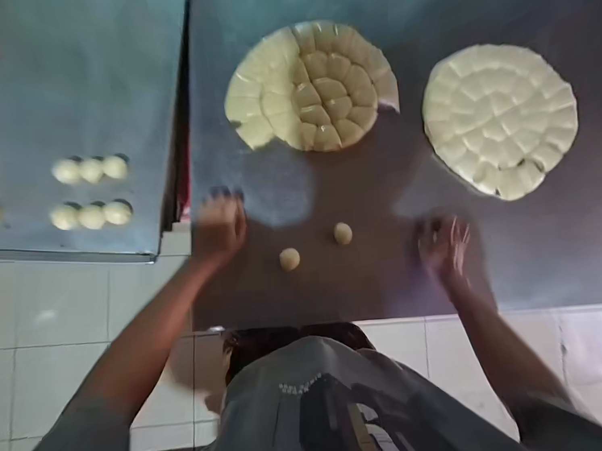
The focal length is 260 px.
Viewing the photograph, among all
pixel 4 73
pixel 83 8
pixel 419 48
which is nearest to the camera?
pixel 4 73

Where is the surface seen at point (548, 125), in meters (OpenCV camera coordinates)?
(0.562, -0.229, 0.591)

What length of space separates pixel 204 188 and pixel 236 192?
6.1cm

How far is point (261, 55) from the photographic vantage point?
1.737ft

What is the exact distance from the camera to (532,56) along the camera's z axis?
60.3 cm

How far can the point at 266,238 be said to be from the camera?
48.5 centimetres

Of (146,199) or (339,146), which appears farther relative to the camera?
(339,146)

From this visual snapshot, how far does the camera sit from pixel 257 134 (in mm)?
522

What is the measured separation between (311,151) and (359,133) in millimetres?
108

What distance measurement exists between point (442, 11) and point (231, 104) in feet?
1.92

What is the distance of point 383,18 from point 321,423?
0.93 metres

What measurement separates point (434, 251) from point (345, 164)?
0.822 feet

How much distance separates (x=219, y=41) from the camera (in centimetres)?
55.3

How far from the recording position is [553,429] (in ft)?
0.86

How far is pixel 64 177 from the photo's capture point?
44.3 cm

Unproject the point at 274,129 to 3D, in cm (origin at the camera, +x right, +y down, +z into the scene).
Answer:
(-5.4, -19.6, 52.6)

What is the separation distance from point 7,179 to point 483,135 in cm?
90.6

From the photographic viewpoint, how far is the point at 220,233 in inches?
17.71

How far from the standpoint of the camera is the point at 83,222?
1.423 feet

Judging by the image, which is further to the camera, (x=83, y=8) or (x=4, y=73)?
(x=83, y=8)

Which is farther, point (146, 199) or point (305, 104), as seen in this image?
point (305, 104)

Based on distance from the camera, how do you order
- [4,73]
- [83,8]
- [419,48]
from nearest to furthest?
[4,73]
[83,8]
[419,48]

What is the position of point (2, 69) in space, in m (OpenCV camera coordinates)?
(-0.495, -0.260, 0.430)
